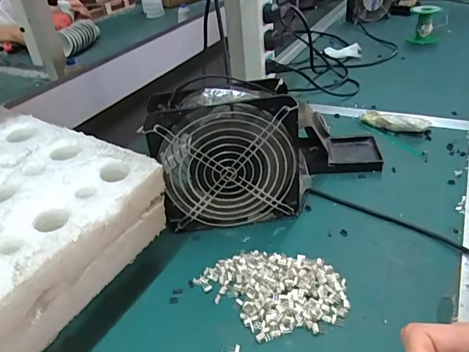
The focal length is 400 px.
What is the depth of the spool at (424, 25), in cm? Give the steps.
Endpoints: (427, 5), (422, 44)
Real size ≈ 9.1 cm
Size in pixels = √((427 − 422)² + (44 − 5)²) = 39 px
Distance = focal length × real size / size in pixels = 400 × 9.1 / 39 = 93.3 cm
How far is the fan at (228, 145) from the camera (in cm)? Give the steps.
Endpoints: (137, 131), (297, 131)
Real size ≈ 17.3 cm
Size in pixels = 297 − 137 = 160 px
Distance = focal length × real size / size in pixels = 400 × 17.3 / 160 = 43.2 cm
